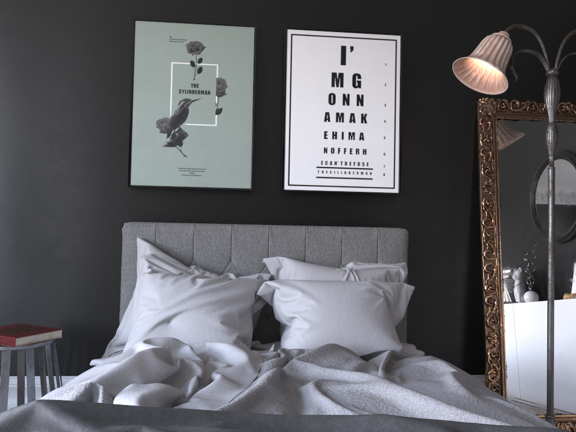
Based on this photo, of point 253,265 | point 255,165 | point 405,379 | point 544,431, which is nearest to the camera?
point 544,431

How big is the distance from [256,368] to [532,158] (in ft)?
8.25

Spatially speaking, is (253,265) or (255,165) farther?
(255,165)

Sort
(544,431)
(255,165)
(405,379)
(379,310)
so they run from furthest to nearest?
1. (255,165)
2. (379,310)
3. (405,379)
4. (544,431)

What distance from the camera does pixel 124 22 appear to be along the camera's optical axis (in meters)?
3.21

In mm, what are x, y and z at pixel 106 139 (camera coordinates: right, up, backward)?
(-1162, 550, -3184)

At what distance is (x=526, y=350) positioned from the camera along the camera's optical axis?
3210mm

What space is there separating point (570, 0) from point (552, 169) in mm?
1568

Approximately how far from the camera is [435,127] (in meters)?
3.37

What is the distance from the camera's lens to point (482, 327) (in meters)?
3.36

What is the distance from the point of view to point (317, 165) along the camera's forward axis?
3.25m

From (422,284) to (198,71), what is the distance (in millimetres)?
2022

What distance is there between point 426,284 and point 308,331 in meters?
1.21

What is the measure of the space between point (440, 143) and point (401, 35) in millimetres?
765

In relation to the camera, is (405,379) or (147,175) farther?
(147,175)

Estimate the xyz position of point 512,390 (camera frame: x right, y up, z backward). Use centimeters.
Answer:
(143, -105, -317)

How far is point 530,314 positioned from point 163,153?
2578 mm

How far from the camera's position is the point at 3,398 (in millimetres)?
2340

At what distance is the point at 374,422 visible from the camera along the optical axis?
4.22ft

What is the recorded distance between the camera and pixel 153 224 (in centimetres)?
306

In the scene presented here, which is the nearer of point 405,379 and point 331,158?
point 405,379

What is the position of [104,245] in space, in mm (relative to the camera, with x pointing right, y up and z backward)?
(-1162, -124, -3166)

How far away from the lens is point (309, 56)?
3.26 m
